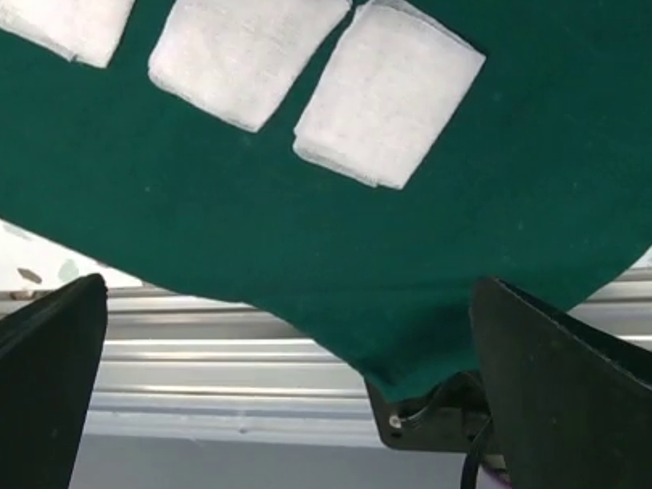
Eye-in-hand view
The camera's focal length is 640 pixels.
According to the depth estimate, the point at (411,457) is 374mm from the camera.
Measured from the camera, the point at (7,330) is 103mm away.
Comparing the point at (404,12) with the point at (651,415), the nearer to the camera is the point at (651,415).
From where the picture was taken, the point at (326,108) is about 233mm away.
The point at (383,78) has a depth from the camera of 221mm.
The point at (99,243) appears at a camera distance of 303mm.
